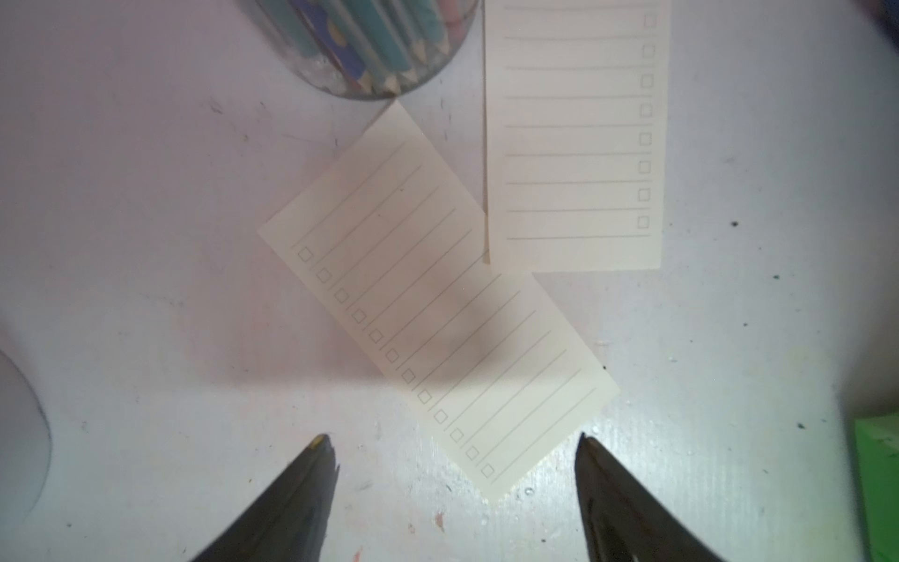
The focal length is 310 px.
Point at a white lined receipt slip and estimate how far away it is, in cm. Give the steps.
Location: (497, 375)
Endpoints: (330, 169), (560, 440)
Apparent span = sqrt((560 - 330)^2 + (440 - 169)^2) = 355 px
Actual span ≈ 13.9 cm
Distance from the camera = focal length * actual span / apparent span = 310 * 13.9 / 355 = 12.1 cm
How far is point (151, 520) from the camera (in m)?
0.130
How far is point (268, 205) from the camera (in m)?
0.121
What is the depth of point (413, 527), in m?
0.134
